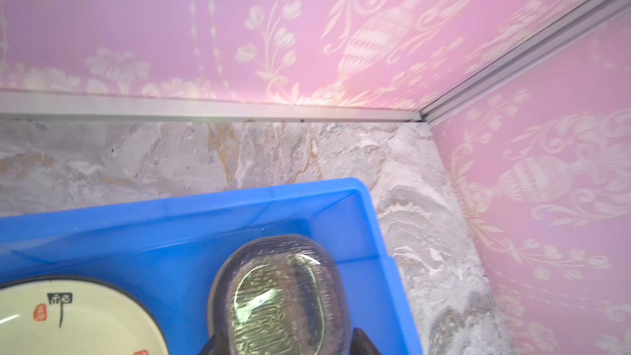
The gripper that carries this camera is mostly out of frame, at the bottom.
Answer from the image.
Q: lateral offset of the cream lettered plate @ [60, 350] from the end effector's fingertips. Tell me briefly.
I'd say 6 inches left.
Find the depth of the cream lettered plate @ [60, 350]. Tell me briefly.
It's 6 inches away.
